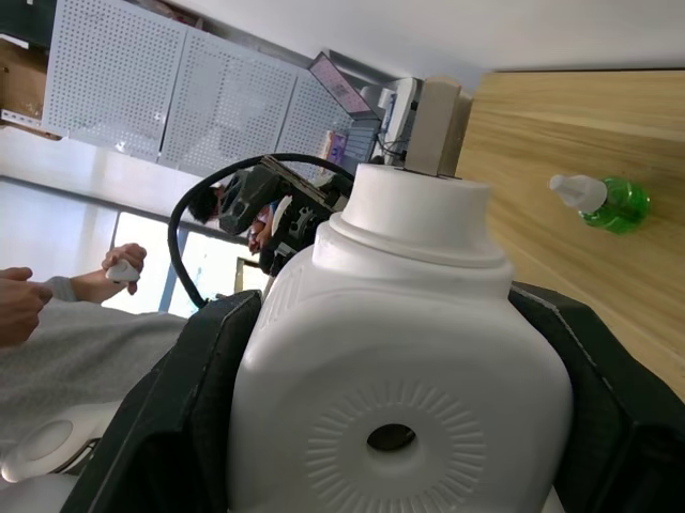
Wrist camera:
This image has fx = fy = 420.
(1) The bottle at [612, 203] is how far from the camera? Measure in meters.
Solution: Looks like 0.330 meters.
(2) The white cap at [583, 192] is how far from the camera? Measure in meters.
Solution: Looks like 0.326 meters.
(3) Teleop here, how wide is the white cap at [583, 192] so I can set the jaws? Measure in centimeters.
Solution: Somewhere near 3.7 centimeters.
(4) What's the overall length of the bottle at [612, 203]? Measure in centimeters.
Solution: 8.1 centimeters.
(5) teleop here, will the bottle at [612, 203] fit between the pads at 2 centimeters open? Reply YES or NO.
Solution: NO
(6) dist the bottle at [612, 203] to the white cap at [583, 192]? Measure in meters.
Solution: My estimate is 0.027 meters.
